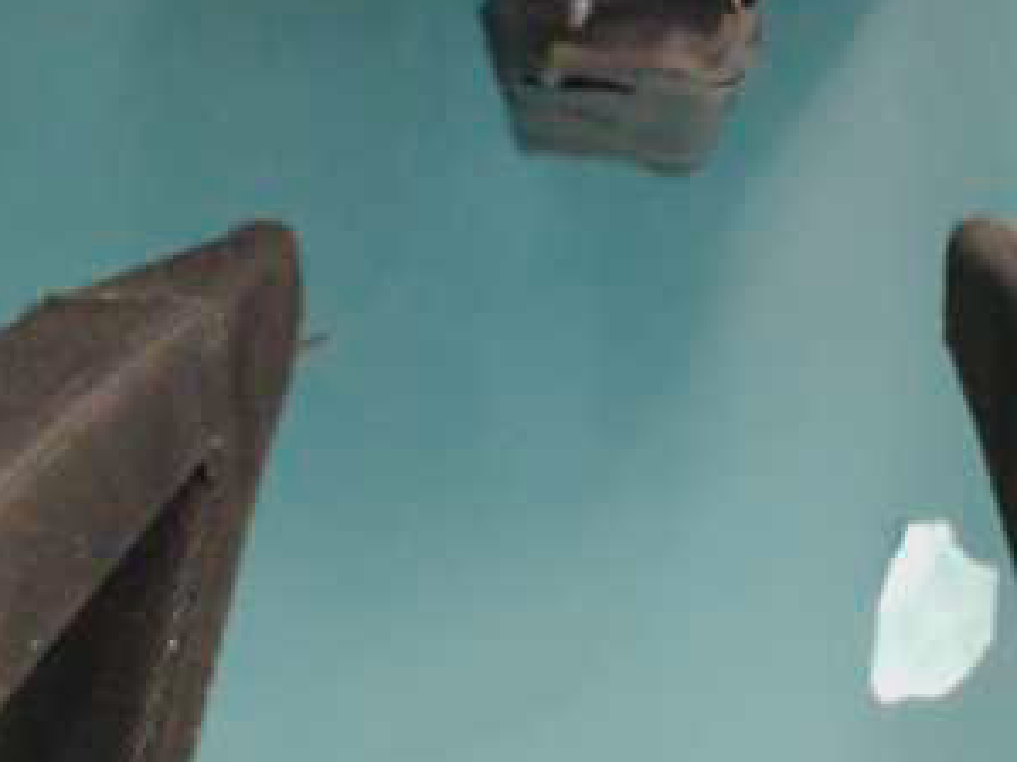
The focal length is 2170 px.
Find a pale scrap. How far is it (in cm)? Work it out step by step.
Location: (930, 610)
Opposite edges: (935, 518), (935, 702)
Size in pixels = 702 - 518 = 184 px
True size ≈ 1.8 cm
Depth = focal length * true size / size in pixels = 2170 * 1.8 / 184 = 21.2 cm
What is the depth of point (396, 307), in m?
0.22
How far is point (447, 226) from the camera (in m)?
0.22
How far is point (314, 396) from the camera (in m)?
0.22
